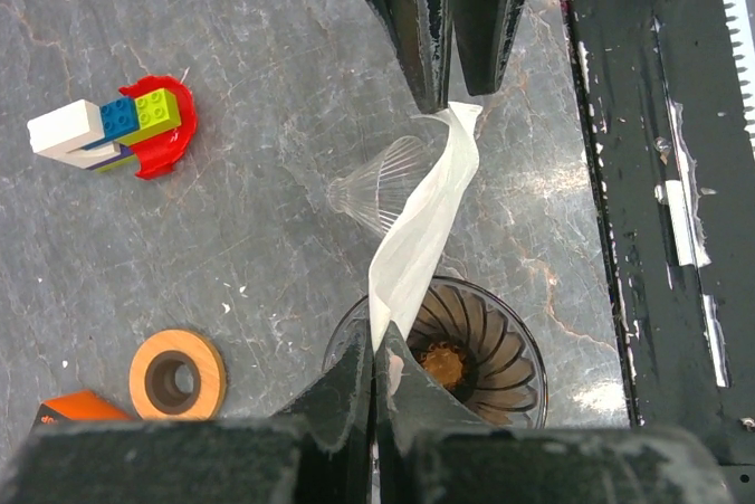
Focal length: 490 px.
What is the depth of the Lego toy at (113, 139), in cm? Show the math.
True span ≈ 14.1 cm
Edges: (59, 159), (194, 111)
Span in the image = √((194 - 59)² + (159 - 111)²) = 143 px
Depth = focal length · true span / span in the image = 490 · 14.1 / 143 = 48.3 cm
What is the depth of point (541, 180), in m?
0.416
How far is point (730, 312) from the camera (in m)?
0.375
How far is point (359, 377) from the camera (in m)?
0.099
